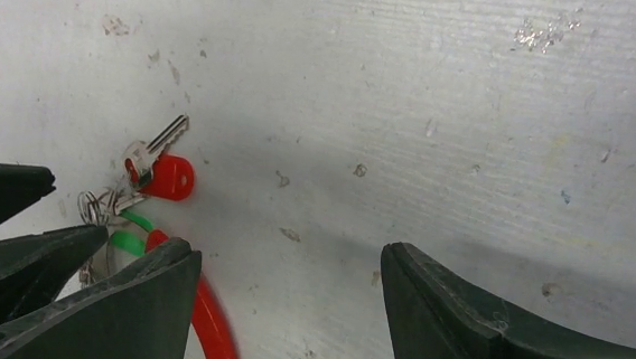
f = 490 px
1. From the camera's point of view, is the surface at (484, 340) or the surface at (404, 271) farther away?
surface at (404, 271)
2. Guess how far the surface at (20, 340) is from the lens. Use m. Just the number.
0.067
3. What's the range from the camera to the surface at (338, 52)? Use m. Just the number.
0.188
